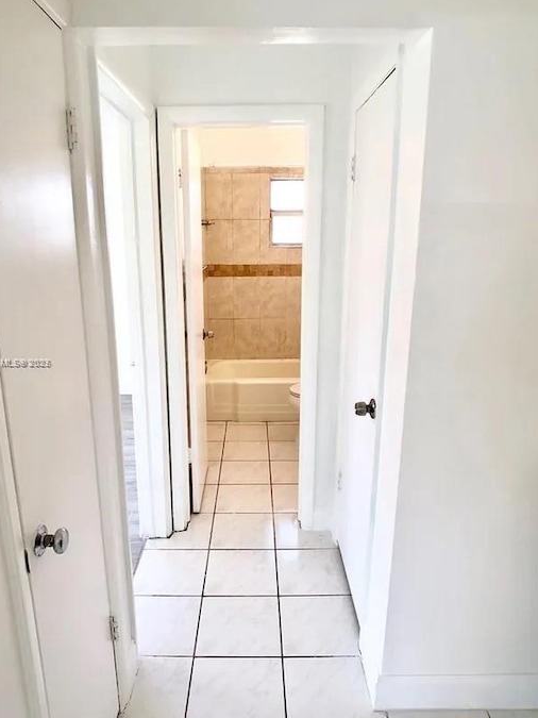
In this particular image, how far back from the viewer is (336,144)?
214cm

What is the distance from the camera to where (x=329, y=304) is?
90.7 inches

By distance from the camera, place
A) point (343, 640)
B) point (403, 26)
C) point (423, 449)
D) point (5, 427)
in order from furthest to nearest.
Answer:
1. point (343, 640)
2. point (423, 449)
3. point (403, 26)
4. point (5, 427)

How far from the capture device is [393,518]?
4.86 feet

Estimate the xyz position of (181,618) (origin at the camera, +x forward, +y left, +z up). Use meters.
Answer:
(1.97, 0.36, -1.05)

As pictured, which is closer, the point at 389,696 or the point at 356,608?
the point at 389,696

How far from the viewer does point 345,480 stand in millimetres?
2266

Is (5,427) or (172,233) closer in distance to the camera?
(5,427)

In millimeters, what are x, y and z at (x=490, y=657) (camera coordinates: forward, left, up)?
(1609, -715, -967)

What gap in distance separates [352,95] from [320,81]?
151 mm

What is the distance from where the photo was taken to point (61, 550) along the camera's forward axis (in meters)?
1.02

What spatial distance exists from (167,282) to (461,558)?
5.21ft

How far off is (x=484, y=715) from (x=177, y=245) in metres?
2.11

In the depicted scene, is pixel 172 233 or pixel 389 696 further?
pixel 172 233

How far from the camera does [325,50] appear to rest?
2.04 m

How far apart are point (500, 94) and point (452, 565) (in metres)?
1.31

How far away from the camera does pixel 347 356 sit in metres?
2.21

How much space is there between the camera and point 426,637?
158cm

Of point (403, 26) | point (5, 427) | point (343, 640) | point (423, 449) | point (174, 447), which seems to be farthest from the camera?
point (174, 447)

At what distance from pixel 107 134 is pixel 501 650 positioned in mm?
3198

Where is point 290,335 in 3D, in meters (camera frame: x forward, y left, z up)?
(4.51, -0.19, 0.21)

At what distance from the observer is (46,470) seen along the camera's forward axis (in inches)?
40.6

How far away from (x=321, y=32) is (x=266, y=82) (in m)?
0.98
